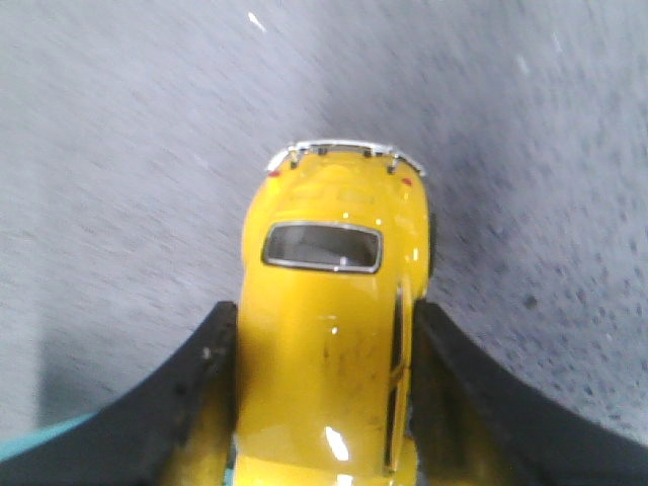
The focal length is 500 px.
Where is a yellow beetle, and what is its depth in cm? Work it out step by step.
Position in the image: (336, 232)
Edge pixels: (239, 310), (411, 319)
Size in pixels = sqrt((411 - 239)**2 + (319 - 310)**2) = 172 px
Actual size ~ 3.8 cm
Distance = focal length * actual size / size in pixels = 500 * 3.8 / 172 = 11.0 cm
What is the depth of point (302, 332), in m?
0.096
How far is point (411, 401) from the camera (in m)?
0.073
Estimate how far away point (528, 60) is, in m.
0.177
